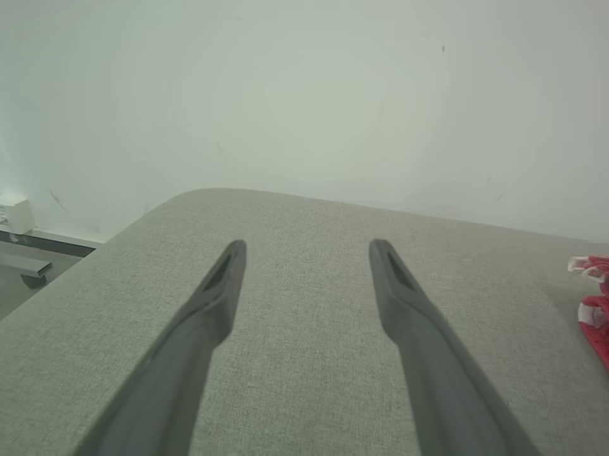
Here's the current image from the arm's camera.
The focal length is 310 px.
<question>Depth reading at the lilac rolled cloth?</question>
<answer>not in frame</answer>
